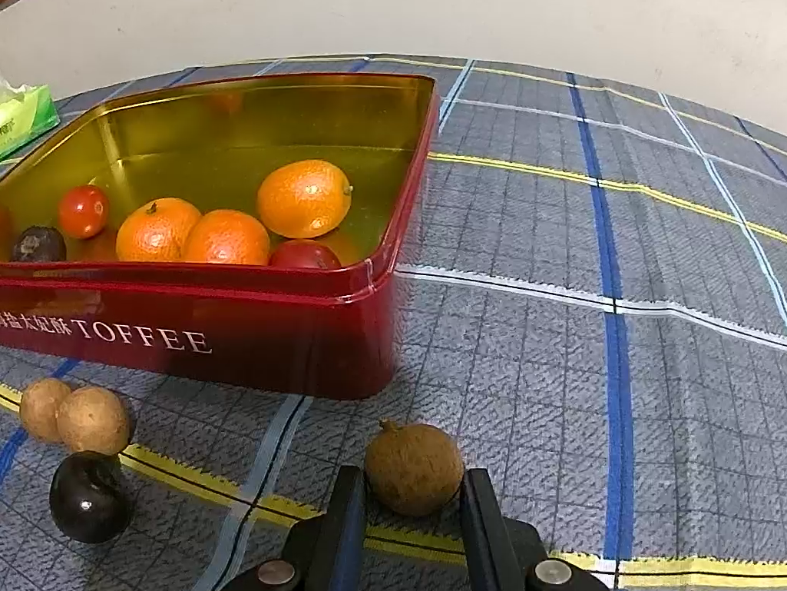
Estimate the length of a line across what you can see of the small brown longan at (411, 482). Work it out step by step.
True size ~ 2.4 cm
Opposite edges: (409, 516), (417, 423)
Apparent size = sqrt((417 - 409)**2 + (516 - 423)**2) = 93 px
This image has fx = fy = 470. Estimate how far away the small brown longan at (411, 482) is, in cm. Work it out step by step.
Depth = focal length * true size / apparent size = 470 * 2.4 / 93 = 12.1 cm
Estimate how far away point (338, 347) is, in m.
0.131
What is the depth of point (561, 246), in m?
0.205
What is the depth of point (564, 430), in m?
0.142
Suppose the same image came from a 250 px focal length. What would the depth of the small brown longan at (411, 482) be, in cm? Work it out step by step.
Depth = focal length * true size / apparent size = 250 * 2.4 / 93 = 6.5 cm
